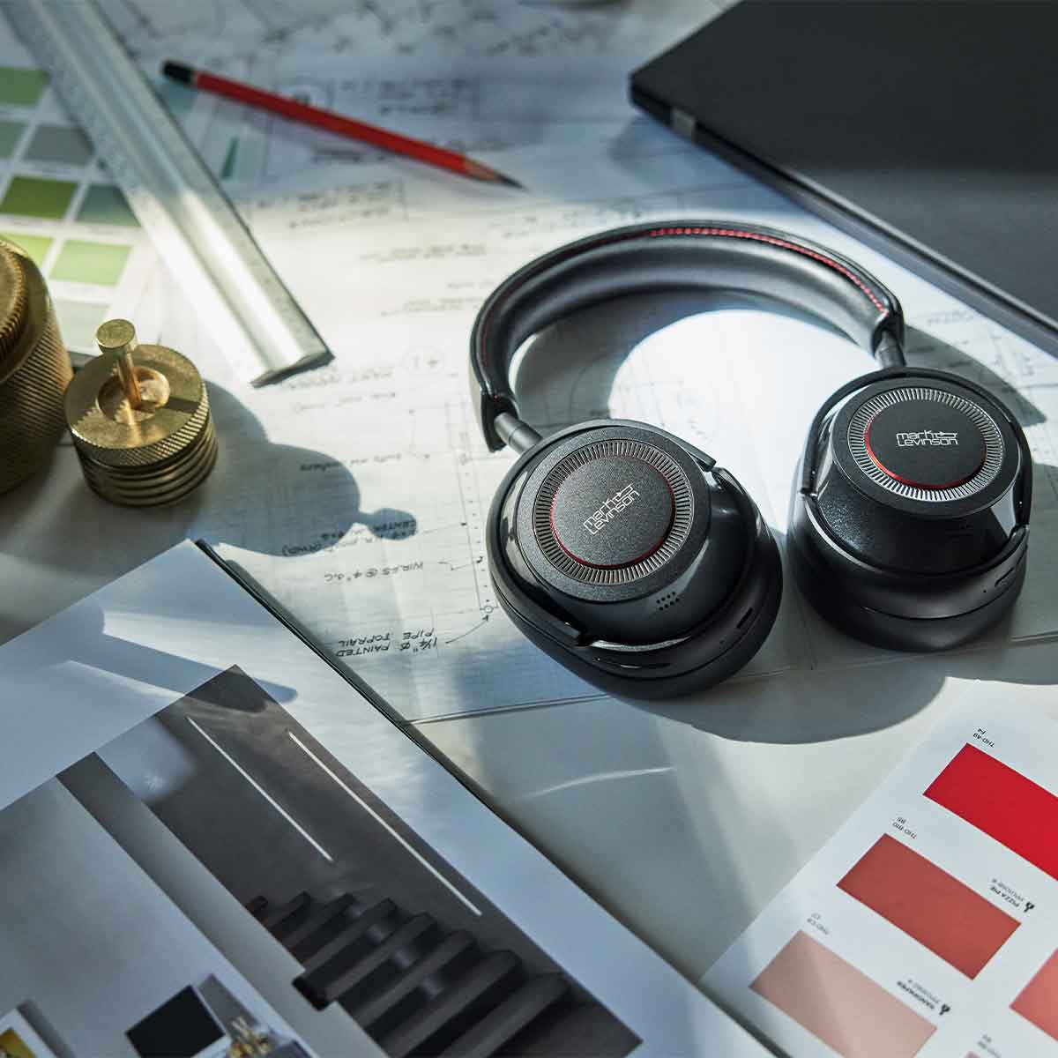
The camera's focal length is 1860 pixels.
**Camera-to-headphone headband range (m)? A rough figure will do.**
0.67

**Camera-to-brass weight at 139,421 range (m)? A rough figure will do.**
0.64

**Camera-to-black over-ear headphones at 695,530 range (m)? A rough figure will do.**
0.57

